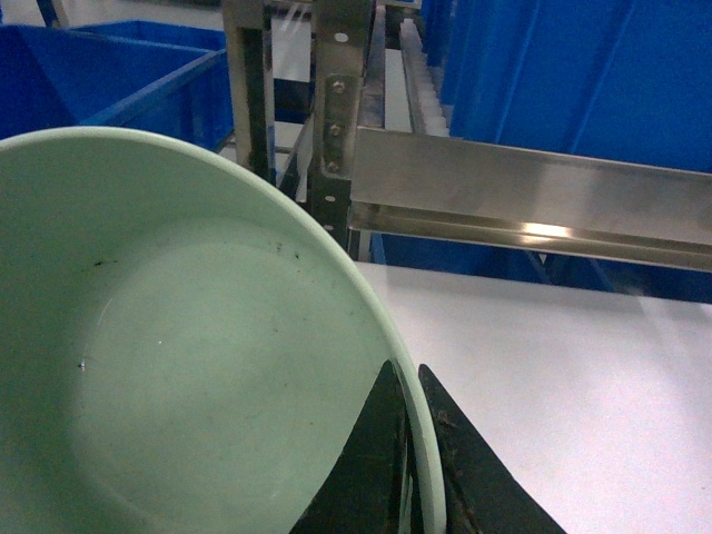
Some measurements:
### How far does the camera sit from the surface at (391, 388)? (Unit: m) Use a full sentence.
The surface at (391, 388) sits 0.082 m from the camera.

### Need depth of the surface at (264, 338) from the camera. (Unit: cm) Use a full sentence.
The distance from the camera to the surface at (264, 338) is 11.3 cm.

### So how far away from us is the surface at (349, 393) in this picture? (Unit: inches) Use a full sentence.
Looking through the camera, the surface at (349, 393) is about 4.1 in away.

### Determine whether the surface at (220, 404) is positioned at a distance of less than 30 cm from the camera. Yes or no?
yes

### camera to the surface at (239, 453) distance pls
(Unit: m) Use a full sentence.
Along the camera's viewing axis, the surface at (239, 453) is 0.115 m out.

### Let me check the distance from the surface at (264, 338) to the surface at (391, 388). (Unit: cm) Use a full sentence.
Taking depth into account, the surface at (264, 338) and the surface at (391, 388) are 4.4 cm apart.

